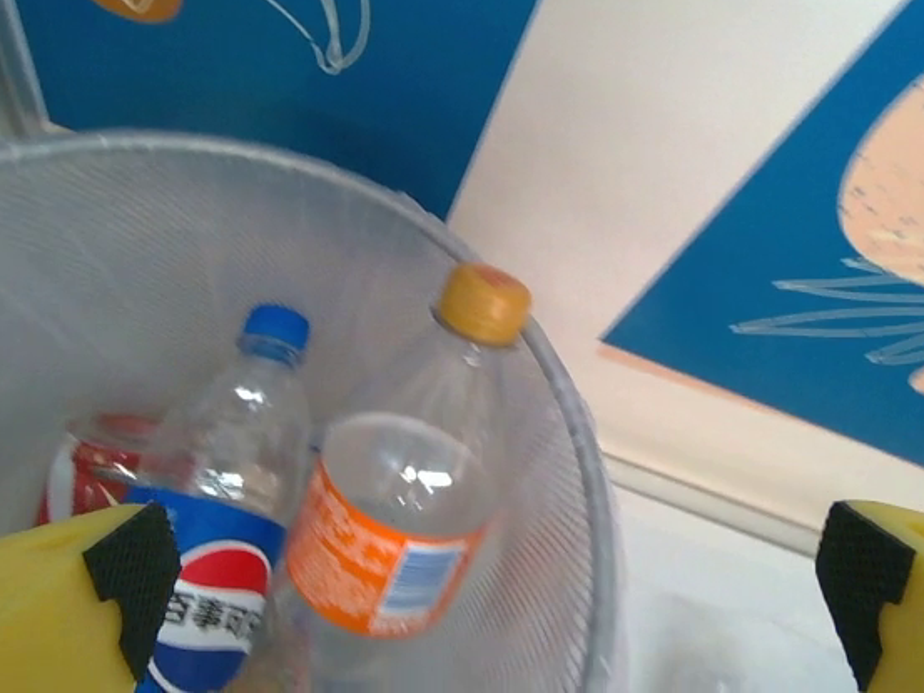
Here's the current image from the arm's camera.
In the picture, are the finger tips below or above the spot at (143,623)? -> The finger tips appear above the spot at (143,623) in the picture.
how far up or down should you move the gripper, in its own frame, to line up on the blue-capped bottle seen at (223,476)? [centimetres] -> Move the gripper 10.9 centimetres down.
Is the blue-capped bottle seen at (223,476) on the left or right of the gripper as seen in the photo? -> Left, judging by the image.
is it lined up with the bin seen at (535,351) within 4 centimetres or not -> no
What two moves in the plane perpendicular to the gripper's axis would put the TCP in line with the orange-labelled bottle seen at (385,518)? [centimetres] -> Go 3.5 centimetres left and 9.4 centimetres down.
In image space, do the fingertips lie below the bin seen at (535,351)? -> Yes.
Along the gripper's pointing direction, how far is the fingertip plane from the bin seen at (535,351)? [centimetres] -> Approx. 13.4 centimetres.
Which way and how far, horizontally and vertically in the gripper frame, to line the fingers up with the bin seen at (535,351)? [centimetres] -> Go 1.7 centimetres right and 5.0 centimetres down.
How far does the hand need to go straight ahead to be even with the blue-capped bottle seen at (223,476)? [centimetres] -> Something like 13.4 centimetres.
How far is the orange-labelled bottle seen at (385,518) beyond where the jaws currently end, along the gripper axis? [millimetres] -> About 98 millimetres, forward only.
